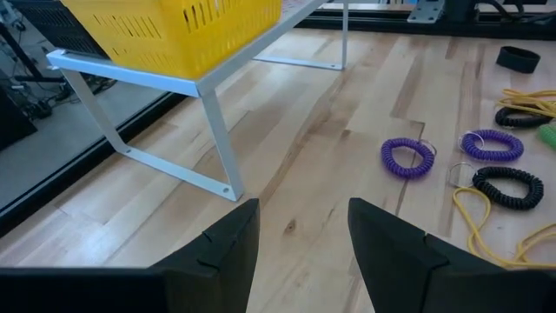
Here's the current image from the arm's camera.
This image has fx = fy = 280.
How far does the yellow basket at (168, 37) sit to either side of the jaws? In cm, please. Roughly is fine. Format: JSON Positive means right.
=> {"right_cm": -8}
I'd like to know the vertical offset, gripper frame, from my fingers' line to the yellow basket. In cm, please. Roughly is fine. Format: JSON Use signs: + is up.
=> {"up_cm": 7}
I need the approach-axis distance from the fingertips to the yellow basket. In cm, please. Roughly is fine. Format: JSON
=> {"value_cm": 10}
